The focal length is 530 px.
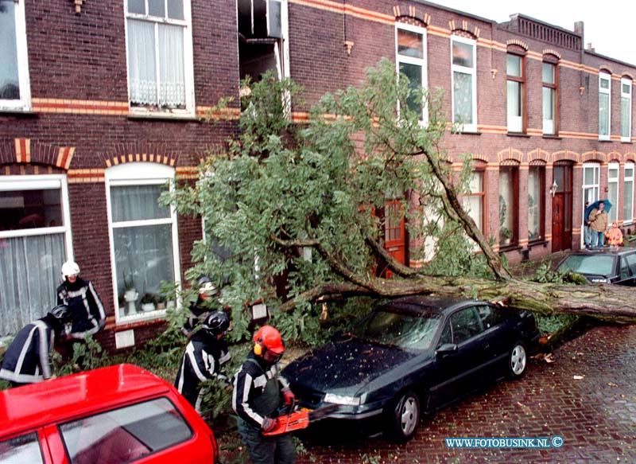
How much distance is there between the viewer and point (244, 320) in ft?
23.0

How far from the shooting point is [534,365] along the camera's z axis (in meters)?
8.76

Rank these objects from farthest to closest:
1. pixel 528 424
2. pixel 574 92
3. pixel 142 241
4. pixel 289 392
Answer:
pixel 574 92
pixel 142 241
pixel 528 424
pixel 289 392

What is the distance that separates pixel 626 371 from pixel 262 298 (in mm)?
5937

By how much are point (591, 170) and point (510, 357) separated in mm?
15837

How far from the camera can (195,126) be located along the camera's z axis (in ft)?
32.9

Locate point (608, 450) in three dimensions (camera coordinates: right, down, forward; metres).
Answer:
(3.31, 2.48, 6.05)

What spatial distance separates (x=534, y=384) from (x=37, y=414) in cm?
680

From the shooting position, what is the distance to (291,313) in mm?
8391

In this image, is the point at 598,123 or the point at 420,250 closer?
the point at 420,250

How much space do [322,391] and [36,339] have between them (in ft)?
10.5

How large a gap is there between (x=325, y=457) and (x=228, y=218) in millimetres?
3211

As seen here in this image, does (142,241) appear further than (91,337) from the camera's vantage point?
Yes

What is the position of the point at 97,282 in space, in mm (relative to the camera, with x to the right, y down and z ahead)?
(-3752, 852, 9047)

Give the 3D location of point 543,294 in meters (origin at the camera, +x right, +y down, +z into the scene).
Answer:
(3.28, 0.90, 7.74)

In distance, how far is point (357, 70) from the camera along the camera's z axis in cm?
1267

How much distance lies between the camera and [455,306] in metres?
7.45

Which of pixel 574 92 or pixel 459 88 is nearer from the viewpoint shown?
pixel 459 88

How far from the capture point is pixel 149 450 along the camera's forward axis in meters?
3.89

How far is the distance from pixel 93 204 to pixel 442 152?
19.9 ft

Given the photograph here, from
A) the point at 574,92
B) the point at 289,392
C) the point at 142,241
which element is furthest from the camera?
the point at 574,92

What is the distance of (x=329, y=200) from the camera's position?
27.2ft

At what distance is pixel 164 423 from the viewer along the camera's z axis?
13.4ft
